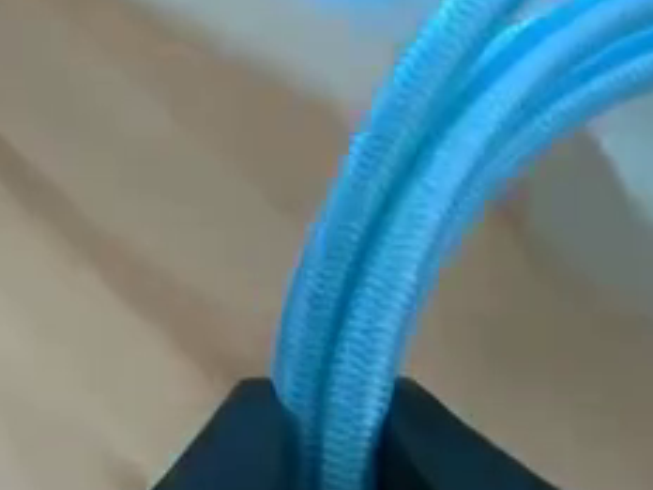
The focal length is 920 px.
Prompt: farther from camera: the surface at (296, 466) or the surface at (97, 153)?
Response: The surface at (97, 153)

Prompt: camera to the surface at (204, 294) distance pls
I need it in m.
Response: 0.280m

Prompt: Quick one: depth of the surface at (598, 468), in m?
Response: 0.259m

